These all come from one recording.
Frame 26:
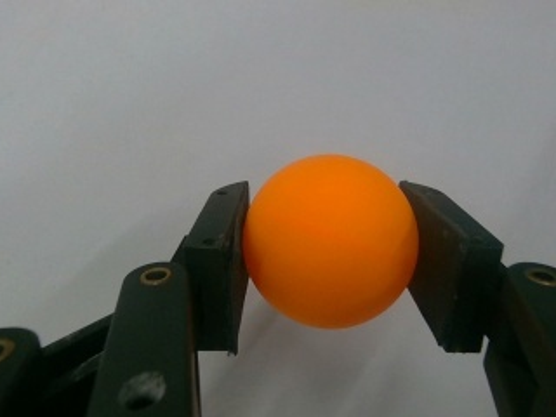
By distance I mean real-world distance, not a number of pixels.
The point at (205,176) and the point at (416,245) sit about 4 inches from each other.
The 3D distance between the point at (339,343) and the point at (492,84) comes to 6 inches.
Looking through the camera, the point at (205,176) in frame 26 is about 6 inches away.
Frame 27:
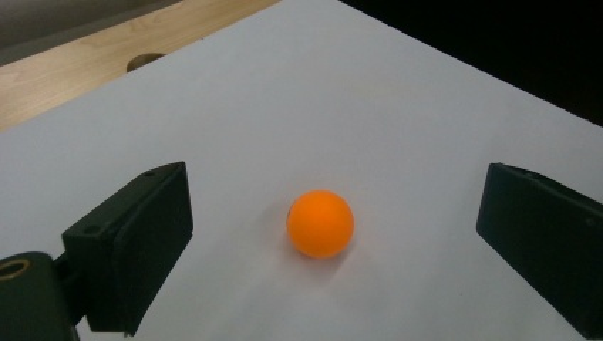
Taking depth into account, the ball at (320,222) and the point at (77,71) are 11 inches apart.
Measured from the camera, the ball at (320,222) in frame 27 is 7 inches away.
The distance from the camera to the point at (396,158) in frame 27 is 10 inches.
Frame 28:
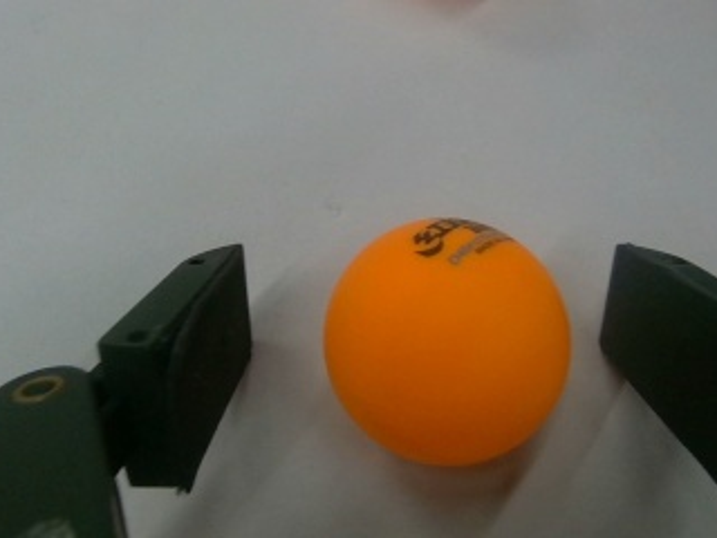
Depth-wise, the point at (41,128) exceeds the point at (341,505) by 2 inches.
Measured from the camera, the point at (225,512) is 4 inches away.
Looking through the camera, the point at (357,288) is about 3 inches away.
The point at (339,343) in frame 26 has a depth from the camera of 5 inches.
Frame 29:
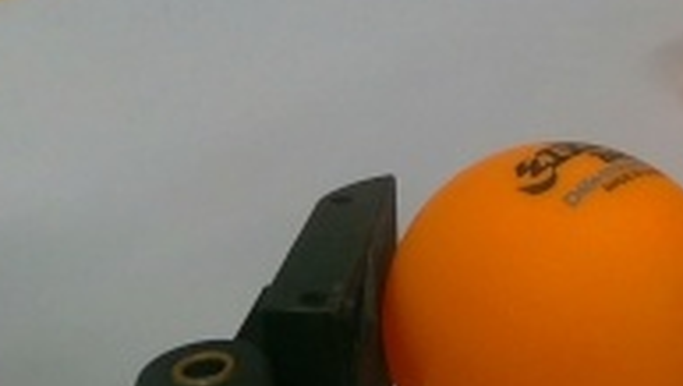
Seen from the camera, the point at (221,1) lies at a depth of 13 inches.
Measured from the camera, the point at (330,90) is 12 inches away.
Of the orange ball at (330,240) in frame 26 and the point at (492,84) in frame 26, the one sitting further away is the point at (492,84) in frame 26.
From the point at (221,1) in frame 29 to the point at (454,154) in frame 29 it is 5 inches.
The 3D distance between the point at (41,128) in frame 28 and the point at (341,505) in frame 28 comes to 5 inches.
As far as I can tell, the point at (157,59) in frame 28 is 6 inches from the camera.
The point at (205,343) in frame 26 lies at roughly 3 inches from the camera.
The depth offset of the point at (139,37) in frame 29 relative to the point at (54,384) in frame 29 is 3 inches.
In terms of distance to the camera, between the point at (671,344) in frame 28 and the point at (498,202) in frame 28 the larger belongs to the point at (498,202) in frame 28.
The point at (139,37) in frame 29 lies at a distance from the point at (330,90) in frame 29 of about 3 inches.
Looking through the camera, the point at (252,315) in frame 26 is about 5 inches away.
